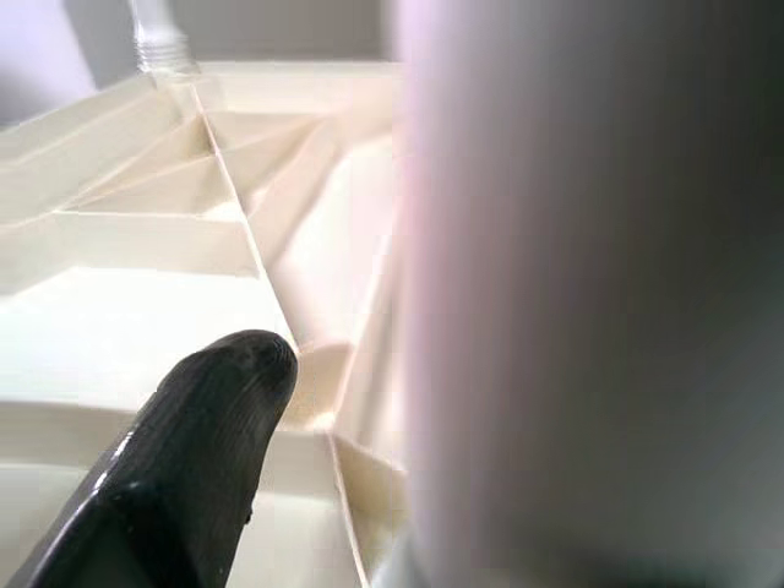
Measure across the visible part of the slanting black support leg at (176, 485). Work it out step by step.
True size: about 2.0 cm
Edge pixels: (117, 442), (240, 532)
Apparent size = sqrt((240 - 117)^2 + (532 - 442)^2) = 152 px
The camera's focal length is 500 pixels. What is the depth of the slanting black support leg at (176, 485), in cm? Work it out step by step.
Distance from the camera = focal length * true size / apparent size = 500 * 2.0 / 152 = 6.6 cm
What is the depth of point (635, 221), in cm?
4.0
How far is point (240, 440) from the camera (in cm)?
7.1
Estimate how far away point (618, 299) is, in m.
0.043
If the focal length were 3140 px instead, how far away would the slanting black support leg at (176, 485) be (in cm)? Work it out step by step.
Distance from the camera = focal length * true size / apparent size = 3140 * 2.0 / 152 = 41.3 cm
